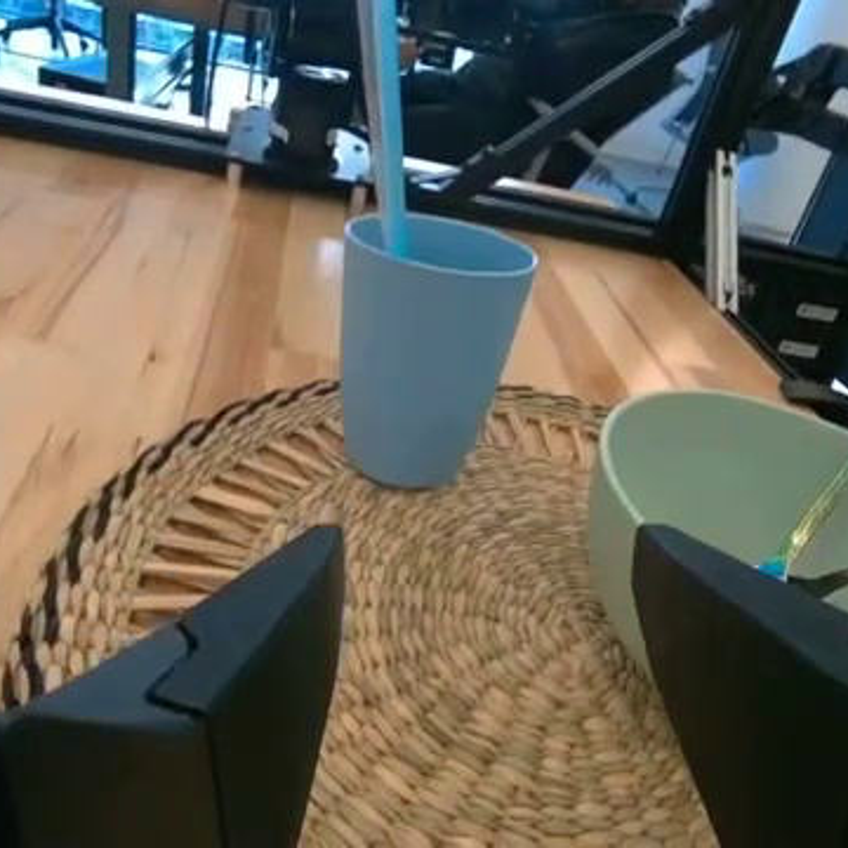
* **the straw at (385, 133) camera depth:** 26 centimetres
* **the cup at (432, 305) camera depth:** 28 centimetres
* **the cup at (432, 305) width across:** 7 centimetres
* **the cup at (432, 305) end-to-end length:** 12 centimetres
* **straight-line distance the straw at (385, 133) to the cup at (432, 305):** 6 centimetres
